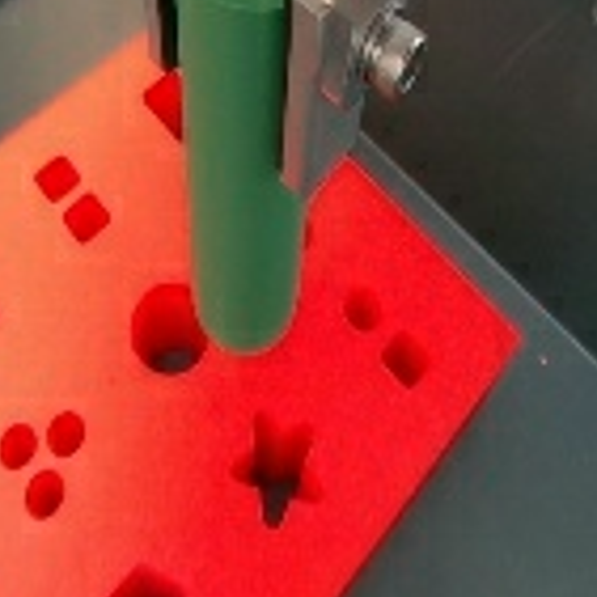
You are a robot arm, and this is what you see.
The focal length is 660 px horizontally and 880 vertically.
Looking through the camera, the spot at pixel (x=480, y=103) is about 14.1 inches away.
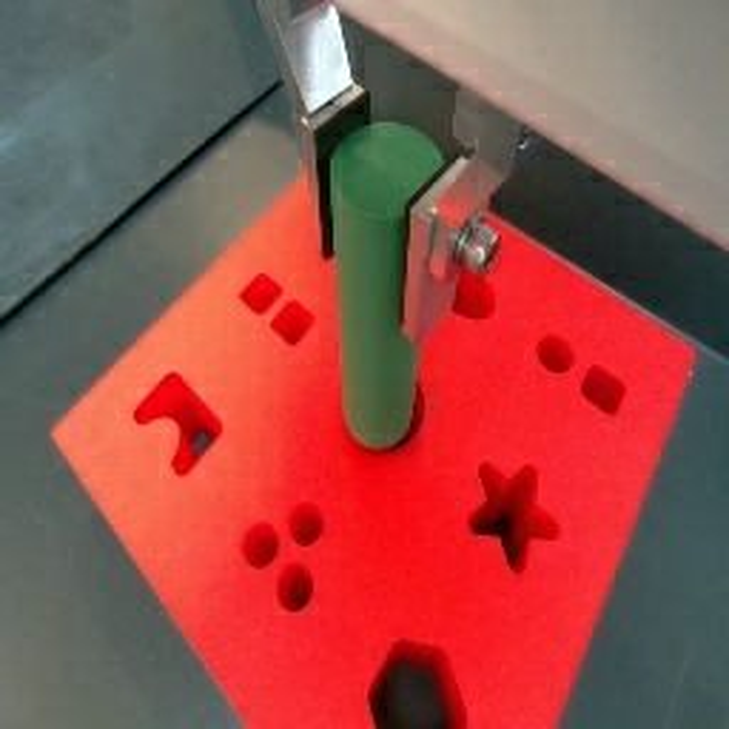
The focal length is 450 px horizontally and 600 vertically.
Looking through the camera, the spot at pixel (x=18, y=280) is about 12.0 inches away.
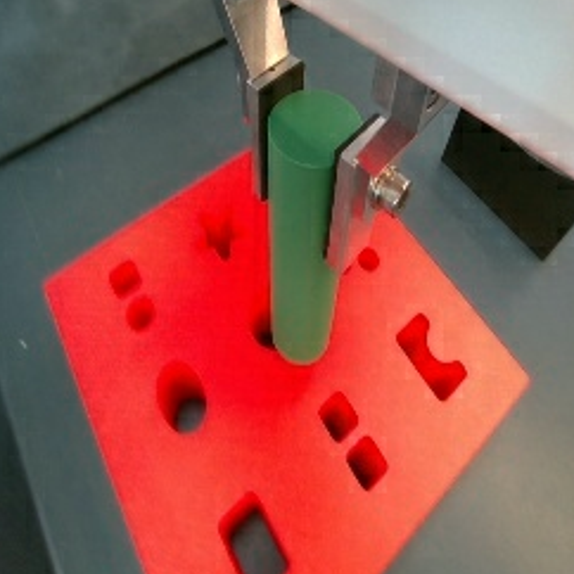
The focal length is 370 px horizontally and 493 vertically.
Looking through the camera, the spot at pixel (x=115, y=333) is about 9.2 inches away.
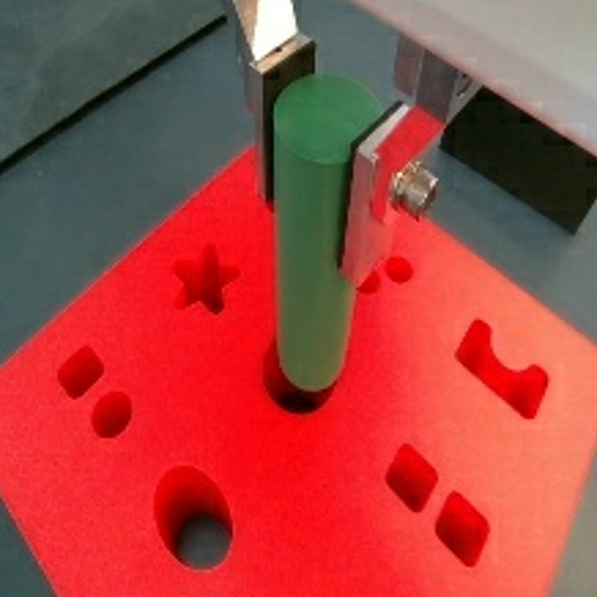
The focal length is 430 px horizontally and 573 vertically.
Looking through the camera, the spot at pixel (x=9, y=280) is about 11.1 inches away.
